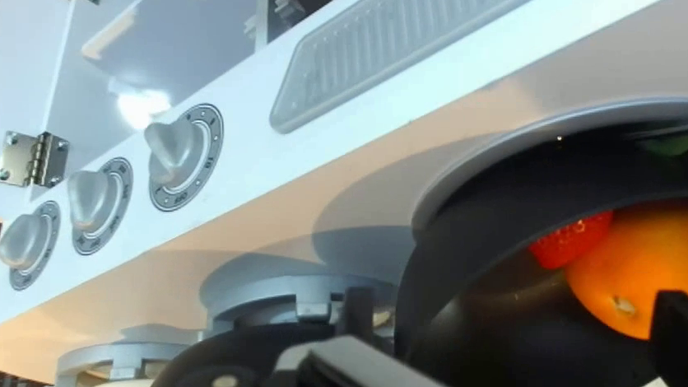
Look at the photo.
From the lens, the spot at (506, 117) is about 21 cm away.
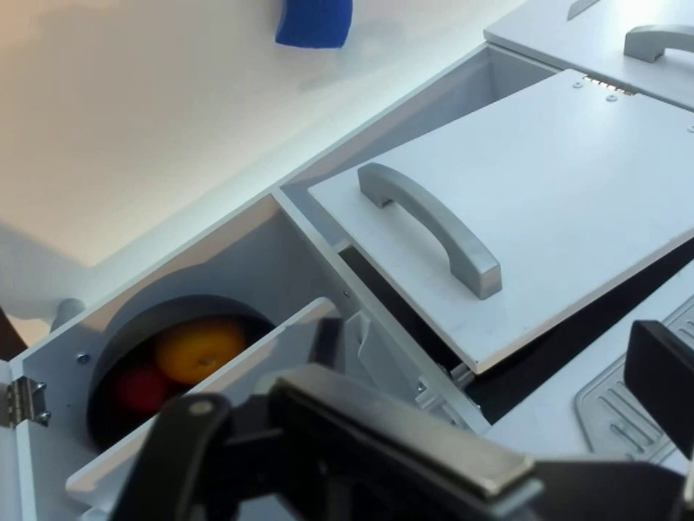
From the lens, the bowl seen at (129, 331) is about 44 cm away.
